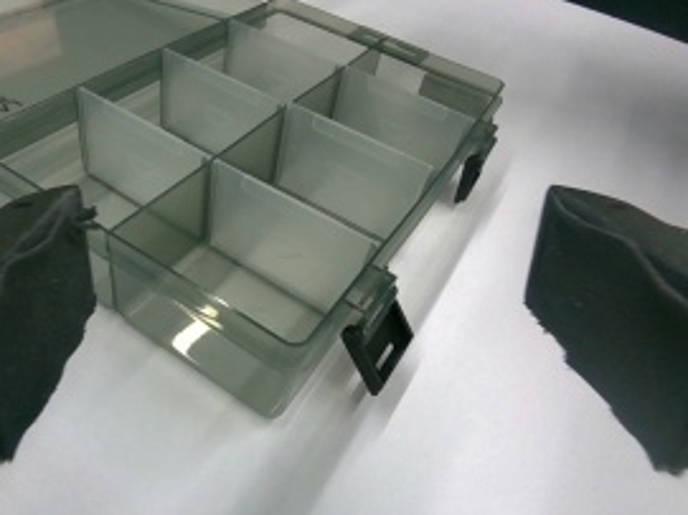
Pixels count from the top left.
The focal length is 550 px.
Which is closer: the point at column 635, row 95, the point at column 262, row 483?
point at column 262, row 483
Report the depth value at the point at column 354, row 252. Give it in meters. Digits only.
0.177
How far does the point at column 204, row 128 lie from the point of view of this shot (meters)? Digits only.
0.239
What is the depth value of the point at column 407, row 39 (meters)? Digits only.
0.401
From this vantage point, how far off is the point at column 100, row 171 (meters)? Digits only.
0.213
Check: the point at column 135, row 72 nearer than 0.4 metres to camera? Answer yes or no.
Yes
